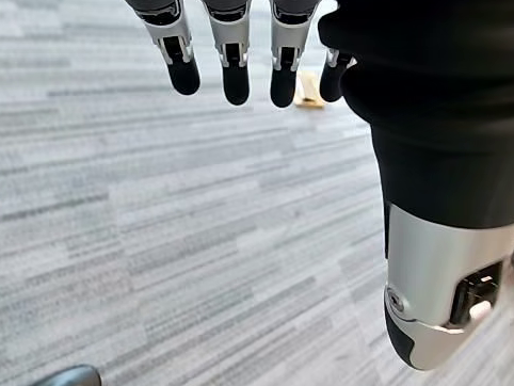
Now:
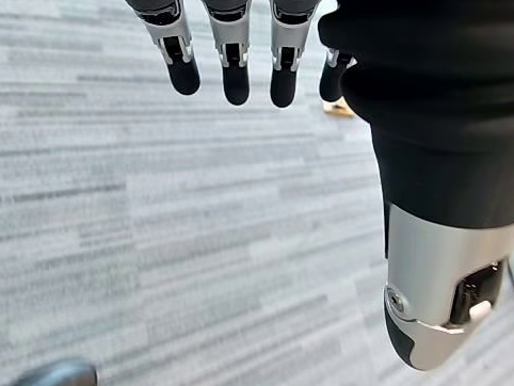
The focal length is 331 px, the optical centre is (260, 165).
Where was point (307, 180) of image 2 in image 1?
[284, 171]
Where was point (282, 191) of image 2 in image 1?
[262, 184]
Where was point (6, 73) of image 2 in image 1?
out of view
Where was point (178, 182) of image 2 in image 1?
[160, 186]
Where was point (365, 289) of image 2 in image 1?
[349, 267]
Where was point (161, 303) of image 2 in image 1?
[156, 304]
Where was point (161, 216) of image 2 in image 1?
[147, 221]
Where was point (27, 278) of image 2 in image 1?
[19, 296]
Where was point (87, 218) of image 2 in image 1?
[73, 230]
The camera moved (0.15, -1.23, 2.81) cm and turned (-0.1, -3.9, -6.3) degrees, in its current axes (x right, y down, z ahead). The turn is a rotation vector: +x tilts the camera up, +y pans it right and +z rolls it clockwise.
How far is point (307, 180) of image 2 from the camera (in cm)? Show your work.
Match in image 1: (284, 171)
Lens distortion: small
With the camera's turn undone = (284, 171) rotated by (0.1, 3.9, 6.3) degrees = (306, 174)
Shift in y = 174 - 180 = -6 px, too small to triangulate
Depth: about 80.5 cm
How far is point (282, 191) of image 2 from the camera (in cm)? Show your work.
Match in image 1: (262, 184)
Lens distortion: small
With the camera's turn undone = (262, 184) rotated by (0.1, 3.9, 6.3) degrees = (282, 185)
Shift in y = 185 - 191 = -6 px, too small to triangulate
Depth: about 76.0 cm
